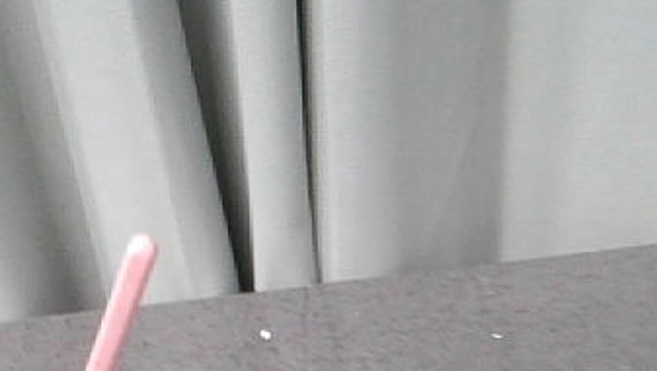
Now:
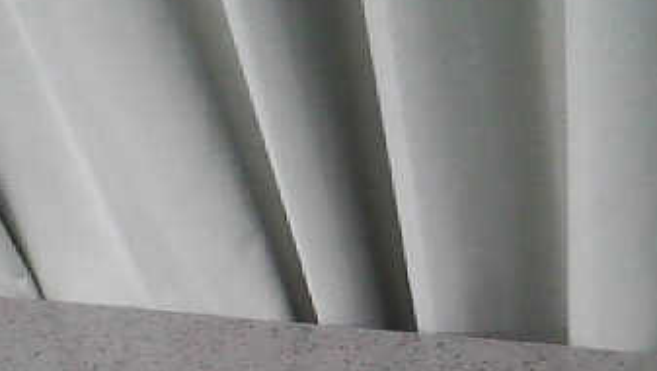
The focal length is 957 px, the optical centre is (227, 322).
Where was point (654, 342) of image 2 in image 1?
[20, 315]
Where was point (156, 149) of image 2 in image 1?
out of view
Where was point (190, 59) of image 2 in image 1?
out of view
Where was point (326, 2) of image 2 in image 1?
out of view
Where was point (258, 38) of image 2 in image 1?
out of view
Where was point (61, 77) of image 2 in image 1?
out of view
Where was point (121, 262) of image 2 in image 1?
out of view
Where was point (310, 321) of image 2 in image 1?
out of view
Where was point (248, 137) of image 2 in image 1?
out of view
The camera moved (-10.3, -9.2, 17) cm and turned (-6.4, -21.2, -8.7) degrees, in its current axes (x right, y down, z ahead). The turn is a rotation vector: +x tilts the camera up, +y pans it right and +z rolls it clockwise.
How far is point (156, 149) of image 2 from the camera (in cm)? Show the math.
In image 1: out of view, so can't triangulate
Depth by eye ≈ 53.8 cm
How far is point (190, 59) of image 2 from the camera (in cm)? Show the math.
In image 1: out of view, so can't triangulate
Depth by eye ≈ 50.9 cm
